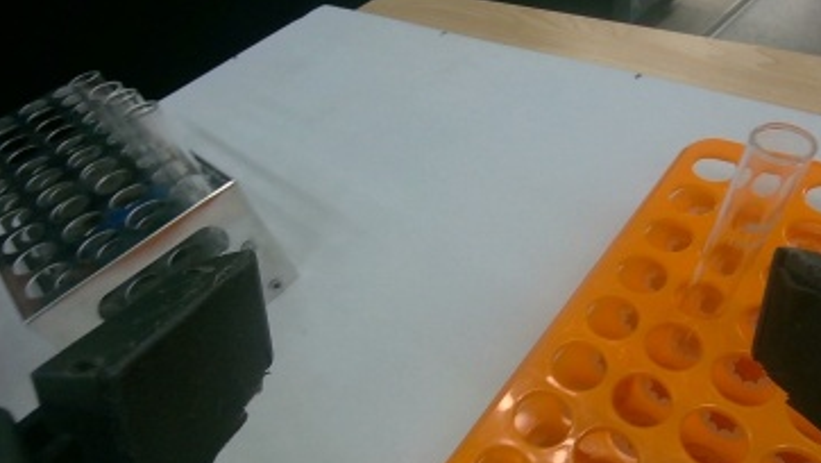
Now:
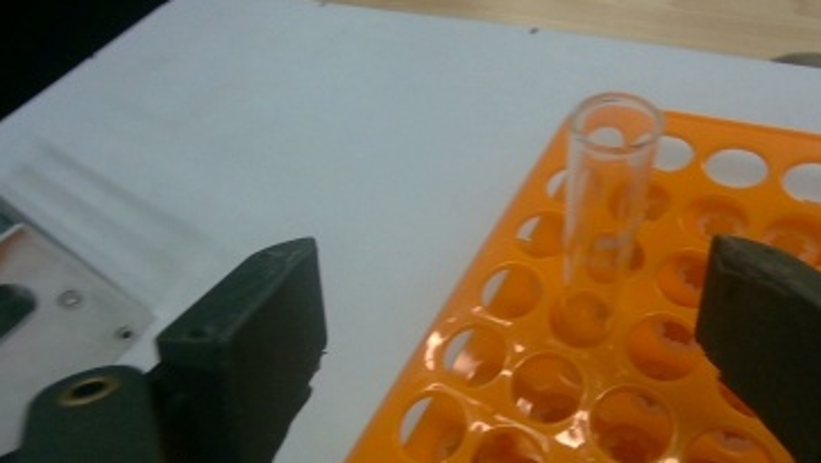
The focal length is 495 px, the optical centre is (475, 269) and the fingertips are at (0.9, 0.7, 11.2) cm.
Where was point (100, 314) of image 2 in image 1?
[264, 263]
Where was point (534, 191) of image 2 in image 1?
[659, 202]
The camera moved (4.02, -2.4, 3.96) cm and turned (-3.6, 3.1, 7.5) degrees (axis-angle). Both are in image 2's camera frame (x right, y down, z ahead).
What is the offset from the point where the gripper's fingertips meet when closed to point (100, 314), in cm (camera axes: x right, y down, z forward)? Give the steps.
Same point in image 1: (264, 263)
Lens distortion: small
Without the rotation = (264, 263) rotated by (3.6, -3.1, -7.5) degrees = (230, 262)
Shift in x = 230 - 100 = 130 px
Pixels from centre = 230 - 475 = -245 px
Depth = (focal length × move right - pixels from centre × move ahead) / shift = (495 × 4.02 - (-245) × 3.96) / 130 = (1989.9 - (-970.2)) / 130 = 2960.1 / 130 = 22.8 cm
Right of the camera ≈ -17.5 cm
Down from the camera ≈ 2.1 cm
Offset = (right, down, depth) - fingertips = (-17.5, 2.1, 22.8) - (0.9, 0.7, 11.2) = (-18.4, 1.4, 11.6) cm
Is that point where the fingertips would close? no
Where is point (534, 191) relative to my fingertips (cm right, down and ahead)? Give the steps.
Same point in image 1: (659, 202)
Lens distortion: small
Without the rotation = (659, 202) rotated by (3.6, -3.1, -7.5) degrees = (619, 150)
Shift in x = 619 - 534 = 85 px
Pixels from centre = 619 - 475 = 144 px
Depth = (focal length × move right - pixels from centre × move ahead) / shift = (495 × 4.02 - 144 × 3.96) / 85 = (1989.9 - 570.24) / 85 = 1419.66 / 85 = 16.7 cm
Right of the camera = (x - centre x) × depth / focal length = (534 - 475) × 16.7 / 495 = 2.0 cm
Down from the camera = (y - centre y) × depth / focal length = (191 - 269) × 16.7 / 495 = -2.6 cm
Offset = (right, down, depth) - fingertips = (2.0, -2.6, 16.7) - (0.9, 0.7, 11.2) = (1.1, -3.3, 5.5) cm
Is that point where the fingertips would close? no
